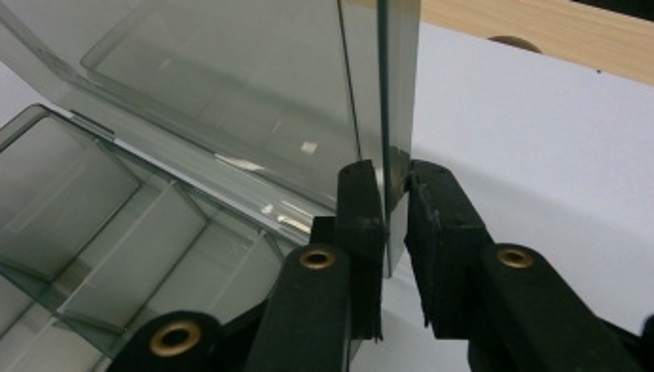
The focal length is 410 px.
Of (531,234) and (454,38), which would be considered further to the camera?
(454,38)

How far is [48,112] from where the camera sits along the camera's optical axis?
0.215 metres

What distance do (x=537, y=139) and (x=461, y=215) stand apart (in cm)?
16.8

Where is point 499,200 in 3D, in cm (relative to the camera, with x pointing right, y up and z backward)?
(8.7, -0.7, -20.2)

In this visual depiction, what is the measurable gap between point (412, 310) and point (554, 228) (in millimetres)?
80

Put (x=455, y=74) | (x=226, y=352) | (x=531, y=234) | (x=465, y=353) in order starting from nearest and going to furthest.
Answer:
(x=226, y=352), (x=465, y=353), (x=531, y=234), (x=455, y=74)

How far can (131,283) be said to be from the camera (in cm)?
18.3

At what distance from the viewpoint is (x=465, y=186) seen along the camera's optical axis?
0.684 feet

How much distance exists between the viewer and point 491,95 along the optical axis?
0.235 metres

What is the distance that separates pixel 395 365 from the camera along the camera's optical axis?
17.2cm

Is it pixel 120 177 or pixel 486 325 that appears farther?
pixel 120 177

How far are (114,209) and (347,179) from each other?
0.173 m

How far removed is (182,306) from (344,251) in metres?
0.145

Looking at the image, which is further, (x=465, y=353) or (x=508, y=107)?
(x=508, y=107)

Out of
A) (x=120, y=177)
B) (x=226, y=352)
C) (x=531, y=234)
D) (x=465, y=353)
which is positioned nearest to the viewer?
(x=226, y=352)

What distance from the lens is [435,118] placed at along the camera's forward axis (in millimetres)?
232

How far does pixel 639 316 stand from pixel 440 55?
175 millimetres

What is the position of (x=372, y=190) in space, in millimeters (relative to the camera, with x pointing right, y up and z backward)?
(10, -1, -89)

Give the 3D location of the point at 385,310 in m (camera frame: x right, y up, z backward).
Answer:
(0.026, -0.055, -0.184)

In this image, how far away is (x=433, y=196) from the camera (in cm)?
8.5

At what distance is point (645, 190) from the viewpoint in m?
0.195

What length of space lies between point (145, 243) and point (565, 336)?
0.167 meters

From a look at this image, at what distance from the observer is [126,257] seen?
173 mm
